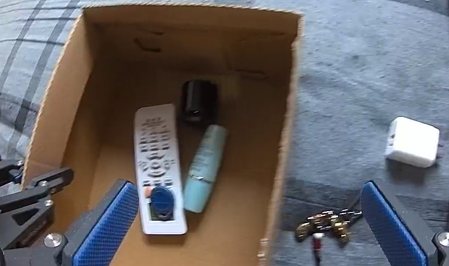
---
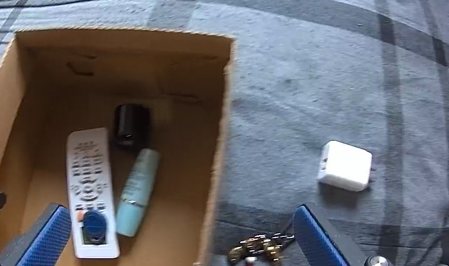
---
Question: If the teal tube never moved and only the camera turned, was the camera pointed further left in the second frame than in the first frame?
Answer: No.

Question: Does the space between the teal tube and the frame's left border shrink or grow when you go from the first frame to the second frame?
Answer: Shrink.

